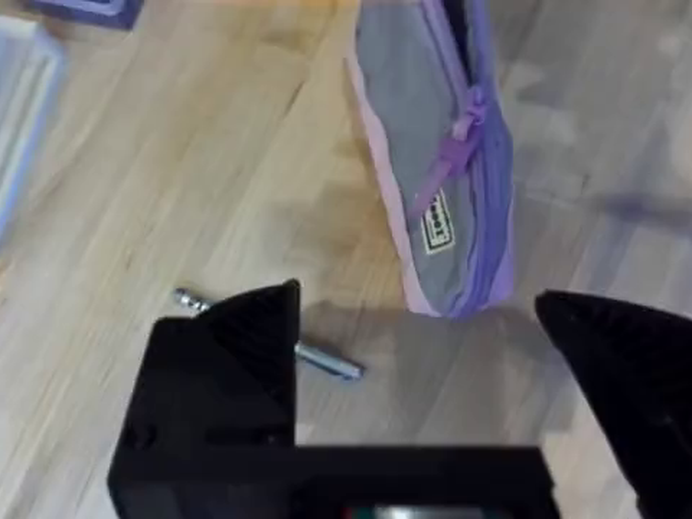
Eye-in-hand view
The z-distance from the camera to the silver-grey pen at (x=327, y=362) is 34.5 cm.
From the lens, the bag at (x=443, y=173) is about 28.7 cm away.
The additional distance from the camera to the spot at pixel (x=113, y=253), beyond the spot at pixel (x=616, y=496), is 5.1 cm.
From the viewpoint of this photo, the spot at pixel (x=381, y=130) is 34.6 cm away.
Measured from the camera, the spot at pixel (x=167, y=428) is 9.7 cm away.
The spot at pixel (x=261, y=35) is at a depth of 40.6 cm.
